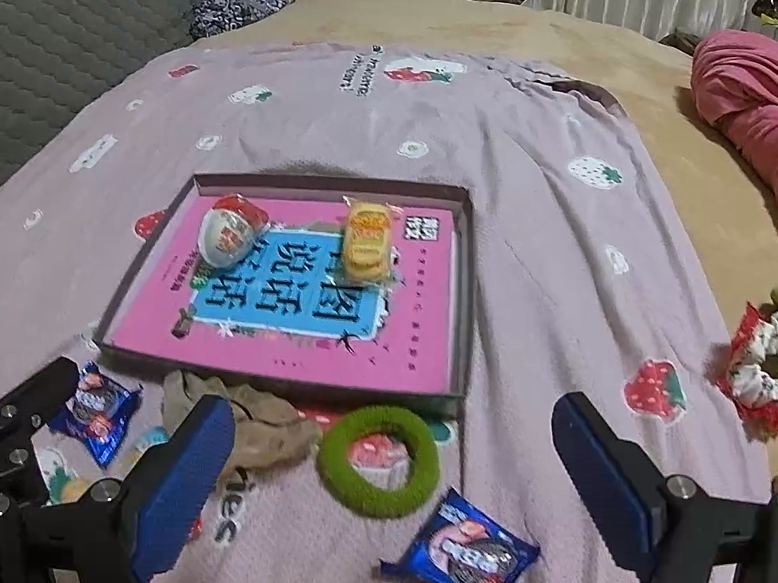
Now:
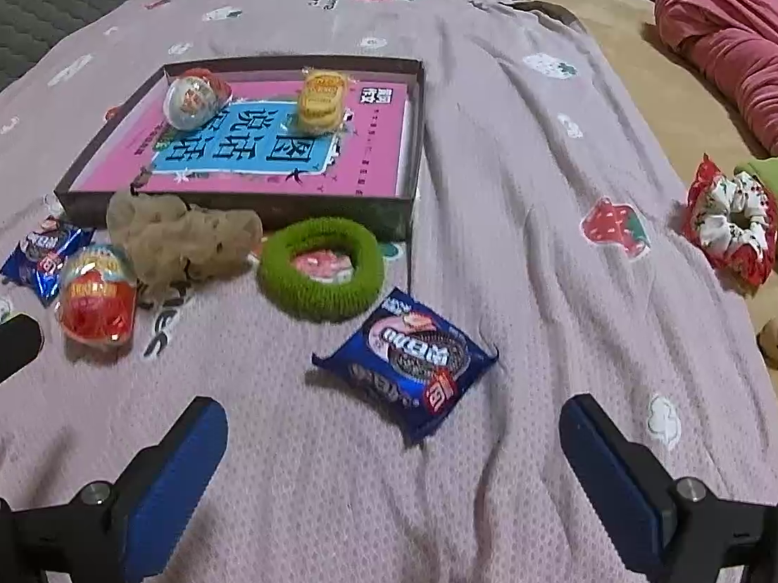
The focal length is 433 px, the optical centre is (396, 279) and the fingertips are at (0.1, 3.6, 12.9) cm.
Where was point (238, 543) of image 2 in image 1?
out of view
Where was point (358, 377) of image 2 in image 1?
[420, 580]
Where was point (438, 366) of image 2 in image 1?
[489, 573]
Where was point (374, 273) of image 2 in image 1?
[431, 472]
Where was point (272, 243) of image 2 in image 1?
[330, 432]
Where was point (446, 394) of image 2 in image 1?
out of view
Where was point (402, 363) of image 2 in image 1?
[459, 574]
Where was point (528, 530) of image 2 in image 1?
out of view
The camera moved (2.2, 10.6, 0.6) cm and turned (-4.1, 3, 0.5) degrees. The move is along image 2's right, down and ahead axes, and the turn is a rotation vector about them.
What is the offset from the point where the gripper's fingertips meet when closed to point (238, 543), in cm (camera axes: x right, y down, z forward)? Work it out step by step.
Match in image 1: out of view, so can't triangulate
Depth: about 15.6 cm
Right of the camera: about -7.0 cm
Down from the camera: about 11.7 cm
Offset = (right, down, depth) - fingertips = (-7.0, 11.7, 15.6) - (0.1, 3.6, 12.9) = (-7.1, 8.1, 2.7) cm
If I closed now, would that point be between the fingertips? no
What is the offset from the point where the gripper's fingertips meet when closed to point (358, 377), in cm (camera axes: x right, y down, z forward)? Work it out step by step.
Match in image 1: (420, 580)
Lens distortion: too large to triangulate
Depth: about 20.6 cm
Right of the camera = (x - centre x) * depth / focal length = (358 - 396) * 20.6 / 433 = -1.8 cm
Down from the camera = (y - centre y) * depth / focal length = (377 - 279) * 20.6 / 433 = 4.7 cm
Offset = (right, down, depth) - fingertips = (-1.8, 4.7, 20.6) - (0.1, 3.6, 12.9) = (-1.9, 1.1, 7.7) cm
If I closed now, would that point be between the fingertips? no
